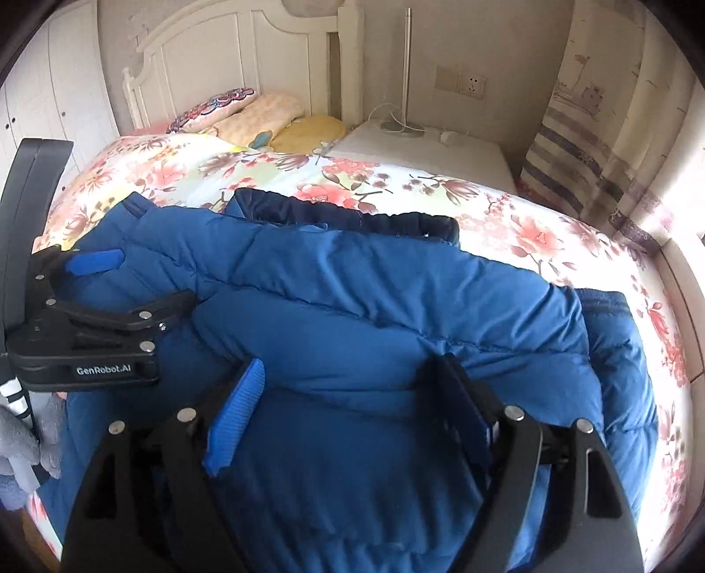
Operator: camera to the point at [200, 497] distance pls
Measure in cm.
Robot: 3.9 centimetres
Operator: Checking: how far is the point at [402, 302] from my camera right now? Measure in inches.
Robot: 4.8 inches
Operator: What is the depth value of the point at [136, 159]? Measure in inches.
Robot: 12.8 inches
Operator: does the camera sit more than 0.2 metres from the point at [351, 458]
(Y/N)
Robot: N
